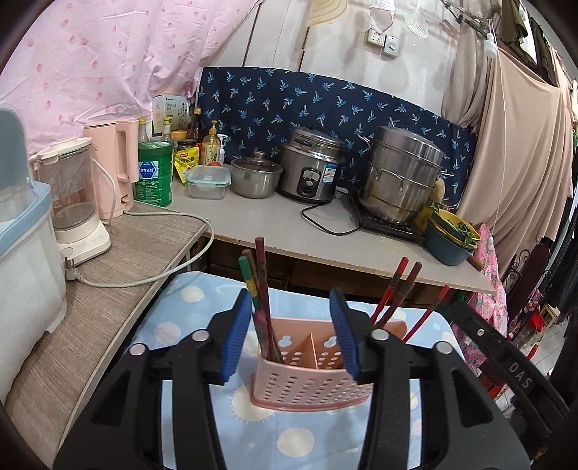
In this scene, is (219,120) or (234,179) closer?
(234,179)

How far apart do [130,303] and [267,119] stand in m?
0.942

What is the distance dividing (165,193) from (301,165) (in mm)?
460

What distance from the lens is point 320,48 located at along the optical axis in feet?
2.648

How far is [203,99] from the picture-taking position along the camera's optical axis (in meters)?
0.891

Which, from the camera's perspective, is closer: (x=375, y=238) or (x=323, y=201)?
(x=375, y=238)

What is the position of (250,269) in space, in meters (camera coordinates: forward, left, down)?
(0.188, 0.034, 0.030)

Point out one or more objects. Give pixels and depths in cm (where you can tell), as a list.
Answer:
- counter (274,224): 63.9 cm
- pink holder (310,364)
- spotted cloth (173,325): 32.5 cm

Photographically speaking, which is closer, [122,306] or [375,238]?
[122,306]

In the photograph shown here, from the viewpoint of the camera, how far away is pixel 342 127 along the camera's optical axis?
2.981 feet

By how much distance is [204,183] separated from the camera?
0.645 meters

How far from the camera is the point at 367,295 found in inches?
28.61

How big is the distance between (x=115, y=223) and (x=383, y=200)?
0.799 meters

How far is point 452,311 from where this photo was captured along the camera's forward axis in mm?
143

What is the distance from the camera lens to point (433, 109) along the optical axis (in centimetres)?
88.5

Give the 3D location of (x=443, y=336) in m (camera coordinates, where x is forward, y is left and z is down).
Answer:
(0.400, -0.371, 0.246)

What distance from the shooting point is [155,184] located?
0.527 meters

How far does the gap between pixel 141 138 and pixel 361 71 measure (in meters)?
1.040
